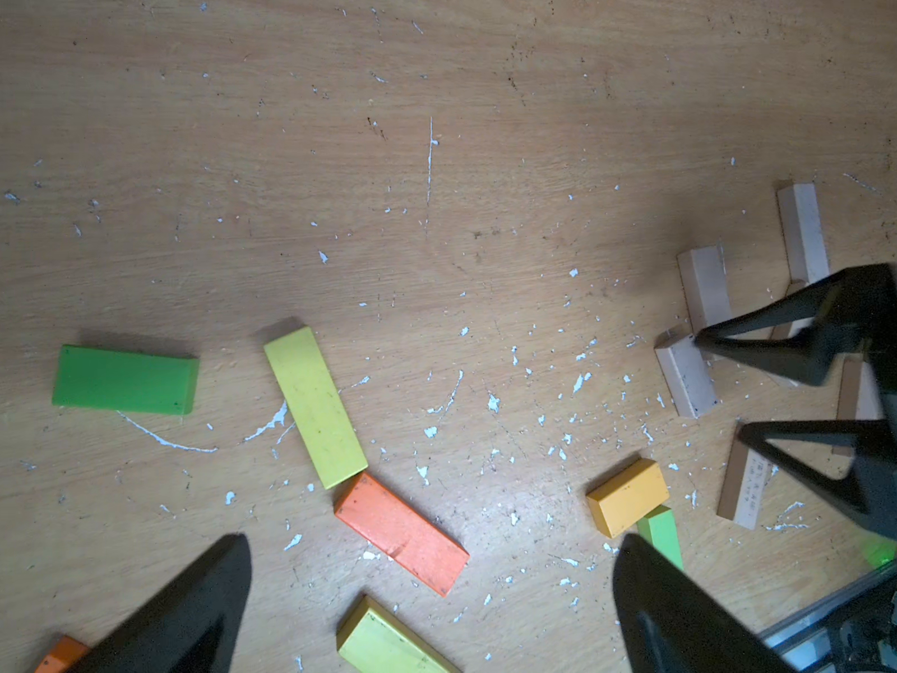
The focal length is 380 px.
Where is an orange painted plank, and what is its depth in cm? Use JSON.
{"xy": [371, 510], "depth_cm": 23.1}
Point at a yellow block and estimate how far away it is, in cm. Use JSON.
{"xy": [293, 354], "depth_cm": 22.5}
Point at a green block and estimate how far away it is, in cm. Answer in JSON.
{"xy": [102, 379], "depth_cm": 19.8}
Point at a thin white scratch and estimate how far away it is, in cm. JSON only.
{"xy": [158, 438], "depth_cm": 21.4}
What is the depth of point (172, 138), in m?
0.226
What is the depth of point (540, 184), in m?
0.295
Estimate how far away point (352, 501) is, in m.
0.229
